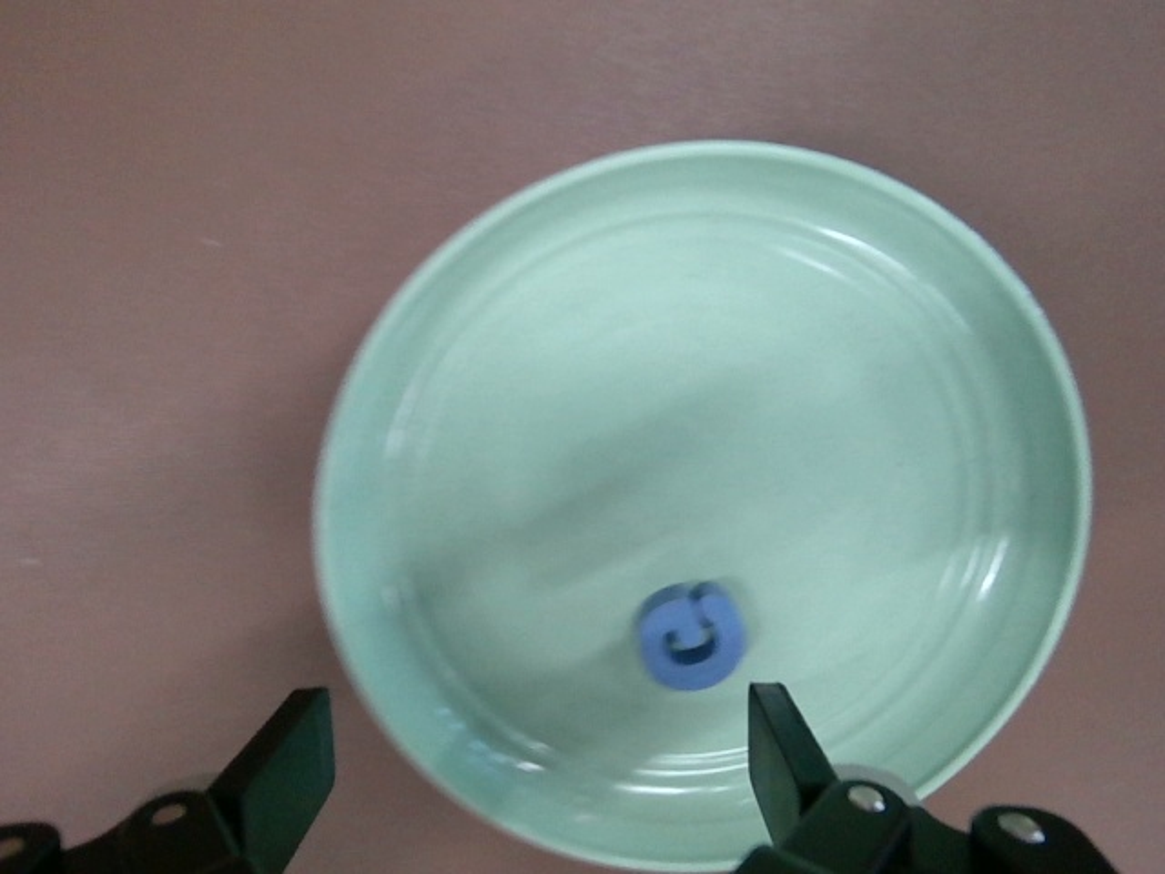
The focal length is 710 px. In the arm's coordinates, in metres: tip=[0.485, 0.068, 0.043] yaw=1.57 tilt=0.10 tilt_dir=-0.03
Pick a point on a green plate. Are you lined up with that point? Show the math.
Green plate: at (738, 365)
Spot straight below the gripper: (548, 612)
Gap right in the picture ≈ 0.054 m
Gap up in the picture ≈ 0.071 m
Picture right, in the arm's axes = (cos(yaw), sin(yaw)) = (cos(1.57), sin(1.57)) = (0.001, 1.000)
Picture up, in the arm's axes = (-sin(yaw), cos(yaw)) = (-1.000, 0.001)
Move = gap right · picture right + gap up · picture up = 0.054 · (0.001, 1.000) + 0.071 · (-1.000, 0.001) = (-0.071, 0.054) m
Goal = tip + move = (0.485, 0.068) + (-0.071, 0.054) = (0.414, 0.122) m
Length of the move = √((-0.071)² + 0.054²) = 0.089 m
Lined up (within 0.02 m)? 0.089 ≥ 0.02, so no
